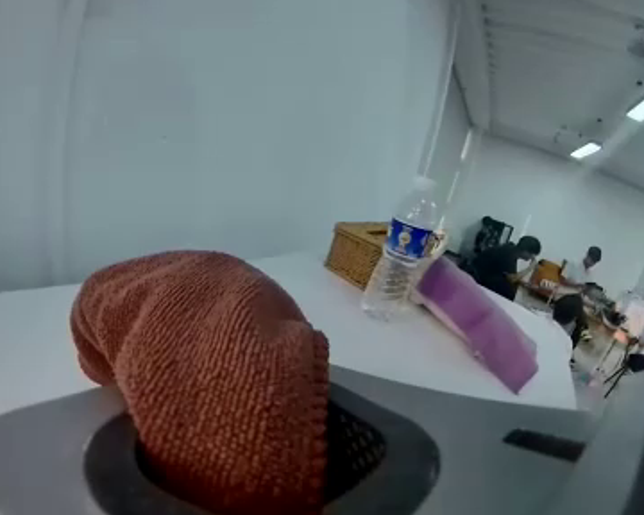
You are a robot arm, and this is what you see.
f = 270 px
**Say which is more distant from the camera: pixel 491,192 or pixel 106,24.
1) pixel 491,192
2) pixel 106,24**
1

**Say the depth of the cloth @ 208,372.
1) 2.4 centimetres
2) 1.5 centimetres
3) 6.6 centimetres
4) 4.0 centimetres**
3

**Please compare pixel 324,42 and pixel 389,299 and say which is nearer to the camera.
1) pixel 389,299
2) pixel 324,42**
1

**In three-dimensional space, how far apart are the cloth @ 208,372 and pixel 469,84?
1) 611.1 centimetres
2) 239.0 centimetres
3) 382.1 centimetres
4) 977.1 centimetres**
3

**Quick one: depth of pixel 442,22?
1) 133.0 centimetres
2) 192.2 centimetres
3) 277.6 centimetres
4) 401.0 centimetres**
1

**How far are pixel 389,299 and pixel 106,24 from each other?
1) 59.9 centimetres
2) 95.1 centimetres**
1

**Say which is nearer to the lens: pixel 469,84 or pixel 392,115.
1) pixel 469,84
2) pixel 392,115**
2

